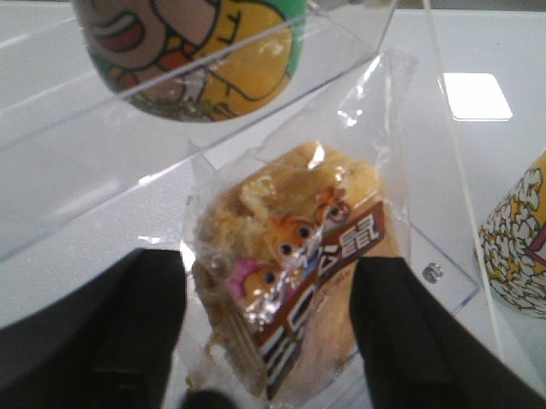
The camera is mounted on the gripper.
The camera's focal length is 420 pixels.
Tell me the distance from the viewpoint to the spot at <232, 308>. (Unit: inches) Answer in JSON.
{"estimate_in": 4.7}
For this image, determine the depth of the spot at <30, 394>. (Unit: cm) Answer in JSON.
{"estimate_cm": 6.4}
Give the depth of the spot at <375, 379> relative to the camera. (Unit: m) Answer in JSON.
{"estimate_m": 0.091}
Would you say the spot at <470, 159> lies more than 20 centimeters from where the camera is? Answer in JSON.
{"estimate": true}
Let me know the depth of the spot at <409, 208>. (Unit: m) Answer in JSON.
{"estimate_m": 0.348}
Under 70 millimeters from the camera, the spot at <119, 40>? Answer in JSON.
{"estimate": false}
